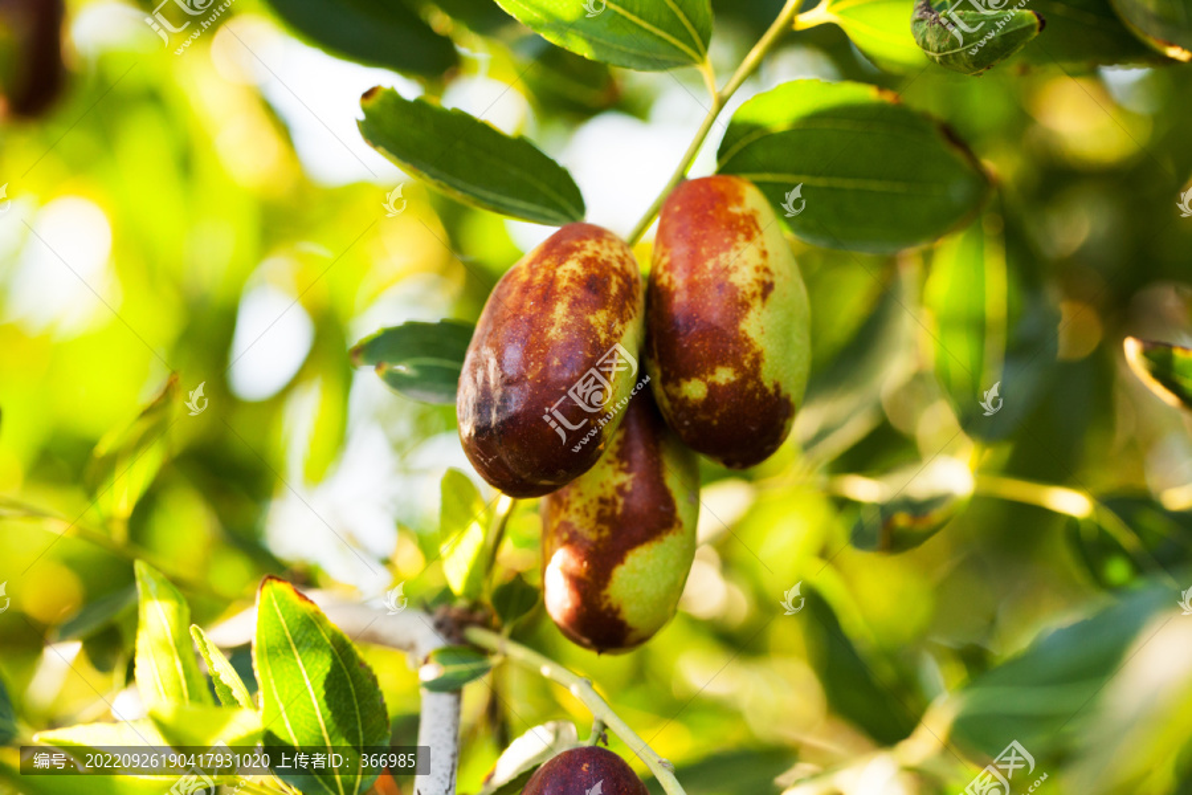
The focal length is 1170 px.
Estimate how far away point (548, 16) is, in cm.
13.6
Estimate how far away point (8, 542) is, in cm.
22.3
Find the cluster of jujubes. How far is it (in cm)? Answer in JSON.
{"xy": [608, 411], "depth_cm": 12.1}
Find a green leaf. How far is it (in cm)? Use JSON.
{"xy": [854, 164], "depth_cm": 15.0}
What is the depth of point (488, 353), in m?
0.12
